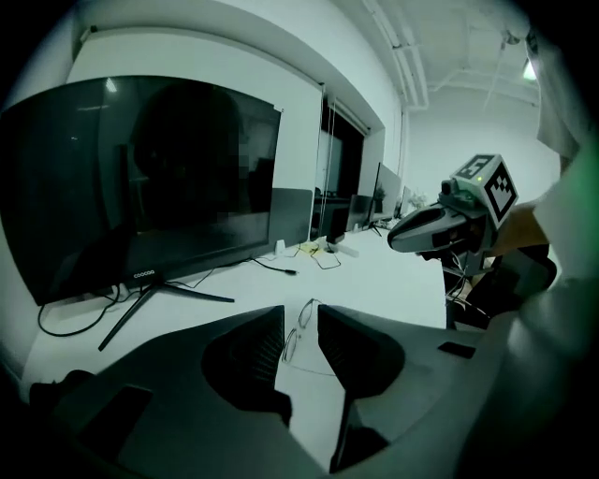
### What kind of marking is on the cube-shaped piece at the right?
It has black and white square patterns, like printed tracking markers.

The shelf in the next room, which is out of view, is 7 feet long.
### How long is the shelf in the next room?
7 feet

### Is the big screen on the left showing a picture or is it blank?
It looks blank and dark, with only reflections on it.

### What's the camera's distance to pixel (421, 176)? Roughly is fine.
1.91 metres.

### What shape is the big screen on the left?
It is roughly rectangular, wider than it is tall.

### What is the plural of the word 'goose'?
Geese

